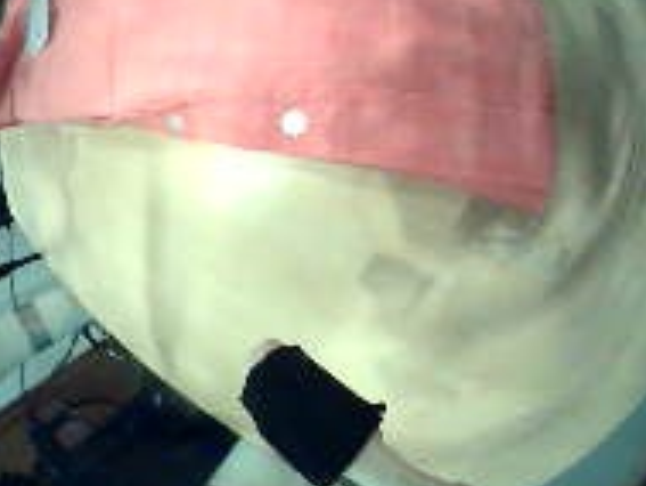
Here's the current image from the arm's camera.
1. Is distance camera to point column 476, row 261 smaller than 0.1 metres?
no
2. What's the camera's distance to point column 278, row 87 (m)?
0.113 metres
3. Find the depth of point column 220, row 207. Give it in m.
0.163 metres
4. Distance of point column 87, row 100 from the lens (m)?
0.134 metres
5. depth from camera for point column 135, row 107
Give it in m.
0.135 metres
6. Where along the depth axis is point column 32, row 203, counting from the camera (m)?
0.280 metres
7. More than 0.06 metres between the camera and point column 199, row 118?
yes
